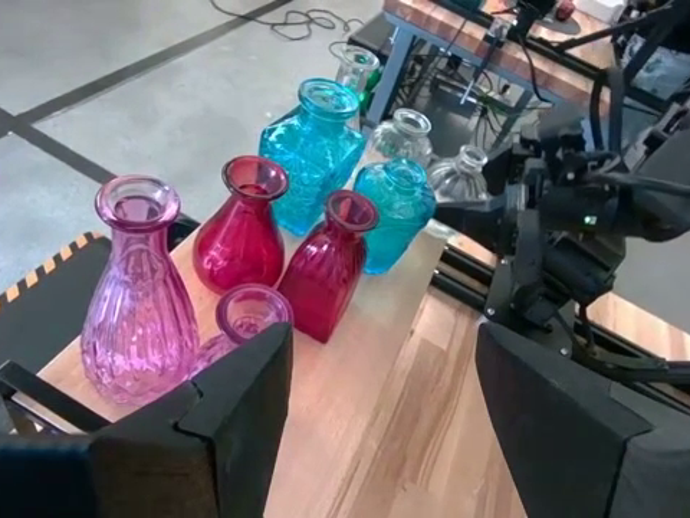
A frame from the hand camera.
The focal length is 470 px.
> To fix the centring error on the taller pink vase at x=239, y=252, should the camera be rotated right or left?
left
> After flipping this image so left swaps with right, is the taller pink vase at x=239, y=252 on the left or right?
right
